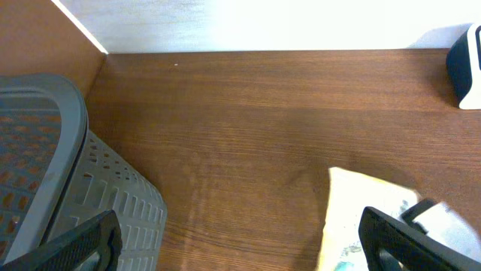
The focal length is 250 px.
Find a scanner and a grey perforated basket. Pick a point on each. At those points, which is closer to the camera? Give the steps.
Scanner: at (468, 68), depth ≈ 40.4 cm
Grey perforated basket: at (68, 173), depth ≈ 17.5 cm
Compare the depths: 17.5 < 40.4
Closer to the camera: grey perforated basket
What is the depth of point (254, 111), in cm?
50.0
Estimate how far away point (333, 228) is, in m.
0.38
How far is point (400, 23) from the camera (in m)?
0.45
